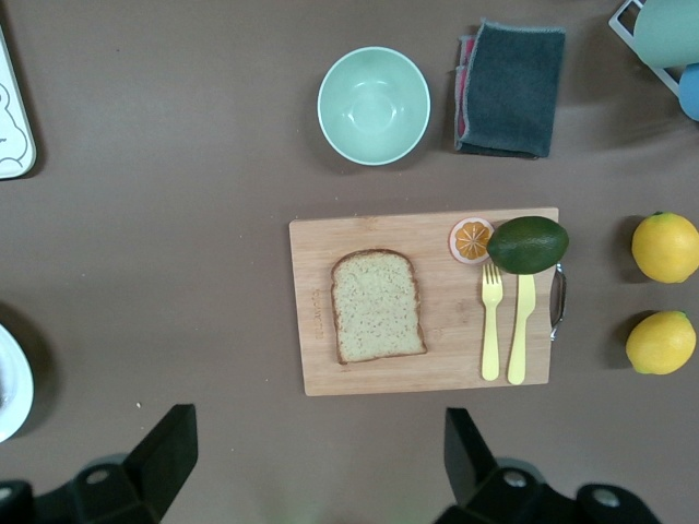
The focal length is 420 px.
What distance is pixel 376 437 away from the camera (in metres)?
0.602

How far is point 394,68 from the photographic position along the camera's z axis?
0.456m

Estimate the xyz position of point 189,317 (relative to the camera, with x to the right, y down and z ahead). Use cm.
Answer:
(-21.8, 7.1, 56.4)

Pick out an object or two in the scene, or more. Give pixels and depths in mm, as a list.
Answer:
- board [319, 371]: 565 mm

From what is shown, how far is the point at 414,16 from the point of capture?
0.477m

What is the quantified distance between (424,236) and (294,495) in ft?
1.414

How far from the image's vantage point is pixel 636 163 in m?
0.510

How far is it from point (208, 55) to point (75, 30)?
15.4 cm

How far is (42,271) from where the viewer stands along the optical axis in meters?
0.552

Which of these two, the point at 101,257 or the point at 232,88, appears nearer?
the point at 232,88

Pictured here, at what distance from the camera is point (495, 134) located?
0.480m

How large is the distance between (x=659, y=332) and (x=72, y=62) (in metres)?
0.773

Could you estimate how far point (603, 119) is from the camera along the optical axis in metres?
0.500

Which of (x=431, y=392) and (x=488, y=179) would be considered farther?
(x=431, y=392)

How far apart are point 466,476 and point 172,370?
0.550m

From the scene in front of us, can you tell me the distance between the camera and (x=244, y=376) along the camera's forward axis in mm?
582

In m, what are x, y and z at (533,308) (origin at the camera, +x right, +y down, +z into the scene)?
(0.231, 0.057, 0.536)

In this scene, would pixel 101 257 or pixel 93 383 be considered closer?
pixel 101 257
